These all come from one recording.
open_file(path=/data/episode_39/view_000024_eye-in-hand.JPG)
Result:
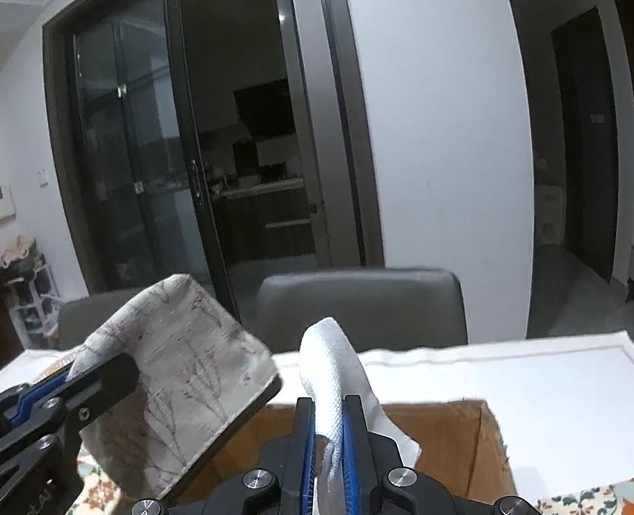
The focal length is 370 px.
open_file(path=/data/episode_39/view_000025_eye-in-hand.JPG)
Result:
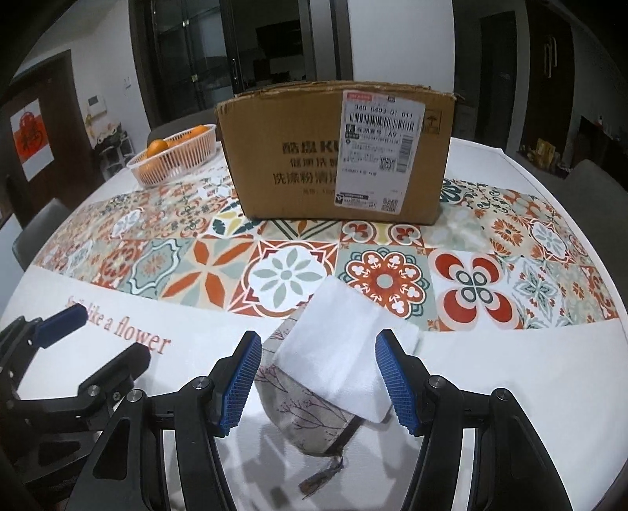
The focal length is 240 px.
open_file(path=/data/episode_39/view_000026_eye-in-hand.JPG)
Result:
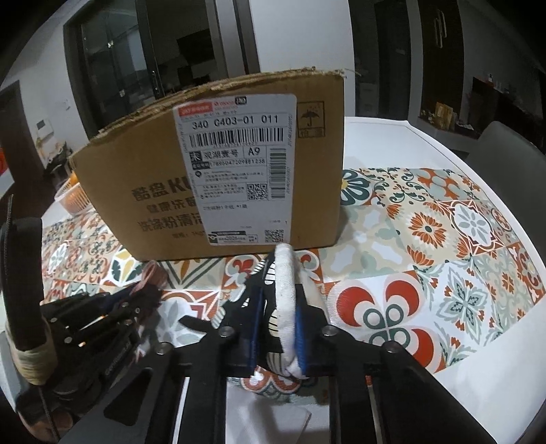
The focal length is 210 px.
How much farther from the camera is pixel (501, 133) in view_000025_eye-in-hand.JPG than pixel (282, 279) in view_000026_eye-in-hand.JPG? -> 1.72 metres
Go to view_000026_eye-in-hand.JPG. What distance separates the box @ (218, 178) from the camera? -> 0.14 metres
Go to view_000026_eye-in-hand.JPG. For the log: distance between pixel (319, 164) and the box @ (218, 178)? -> 0.07 metres
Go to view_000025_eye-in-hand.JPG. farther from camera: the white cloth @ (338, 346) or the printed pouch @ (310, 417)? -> The white cloth
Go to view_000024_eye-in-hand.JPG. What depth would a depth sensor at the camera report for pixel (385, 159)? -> 1.24 metres
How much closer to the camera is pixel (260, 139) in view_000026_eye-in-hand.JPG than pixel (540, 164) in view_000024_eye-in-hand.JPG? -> 2.73 metres
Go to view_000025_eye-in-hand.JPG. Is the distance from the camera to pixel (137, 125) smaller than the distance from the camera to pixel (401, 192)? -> No
